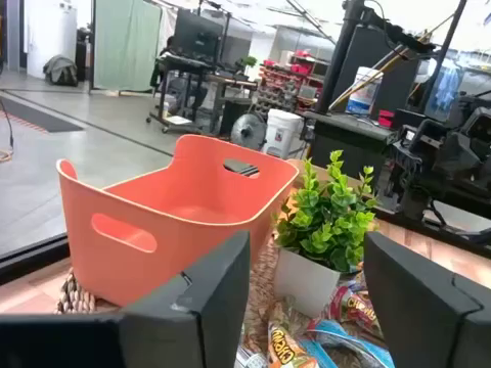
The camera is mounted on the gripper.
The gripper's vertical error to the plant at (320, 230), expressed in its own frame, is 0.09 metres down.
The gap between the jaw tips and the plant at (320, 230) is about 0.21 metres.
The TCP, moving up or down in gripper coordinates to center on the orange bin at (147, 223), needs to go 0.06 metres down.
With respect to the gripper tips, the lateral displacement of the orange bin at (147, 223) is 0.11 metres left.
